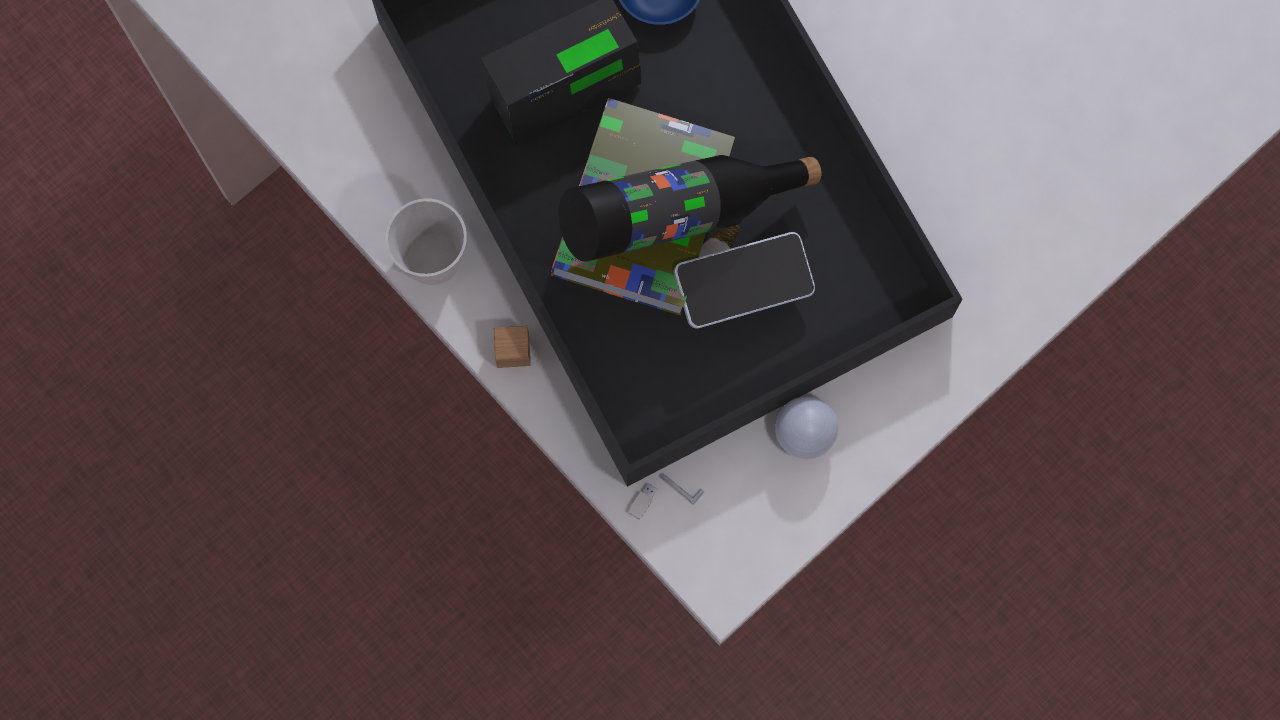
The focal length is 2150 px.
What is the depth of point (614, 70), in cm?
233.4
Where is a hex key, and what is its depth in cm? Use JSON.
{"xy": [681, 490], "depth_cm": 229.0}
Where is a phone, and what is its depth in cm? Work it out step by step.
Position in the image: (744, 279)
Edges: (684, 296), (807, 261)
Size in the image = sqrt((807 - 684)^2 + (296 - 261)^2) = 128 px
True size: about 14.3 cm
Depth = focal length * true size / size in the image = 2150 * 14.3 / 128 = 240.2 cm
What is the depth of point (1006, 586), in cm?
319.2
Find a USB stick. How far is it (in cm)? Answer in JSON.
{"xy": [642, 501], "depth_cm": 228.3}
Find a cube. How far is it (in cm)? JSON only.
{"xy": [512, 346], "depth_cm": 229.5}
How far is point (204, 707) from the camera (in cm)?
315.0
